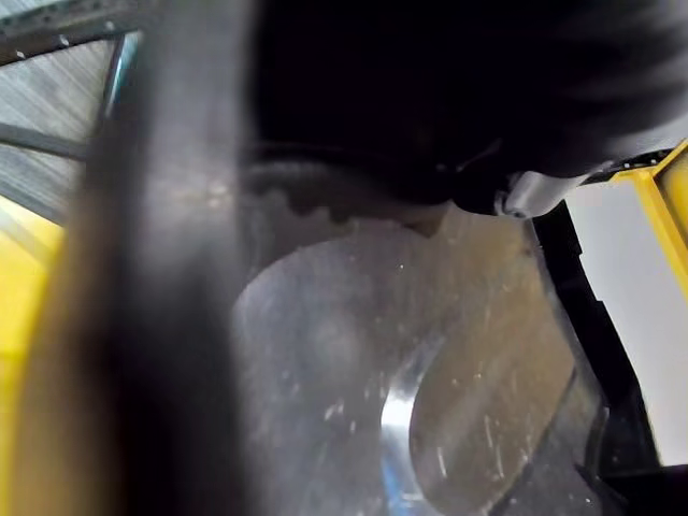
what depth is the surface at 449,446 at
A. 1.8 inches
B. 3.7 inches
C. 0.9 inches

B

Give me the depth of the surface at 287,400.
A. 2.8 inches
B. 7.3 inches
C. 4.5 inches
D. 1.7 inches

A

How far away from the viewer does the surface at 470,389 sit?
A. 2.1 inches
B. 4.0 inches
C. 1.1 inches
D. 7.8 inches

B

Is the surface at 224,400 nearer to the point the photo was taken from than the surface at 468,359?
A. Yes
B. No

A

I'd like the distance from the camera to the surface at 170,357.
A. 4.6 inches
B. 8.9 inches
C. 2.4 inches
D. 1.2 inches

C

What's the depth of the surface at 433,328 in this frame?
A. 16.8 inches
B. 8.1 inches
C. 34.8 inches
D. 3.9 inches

D

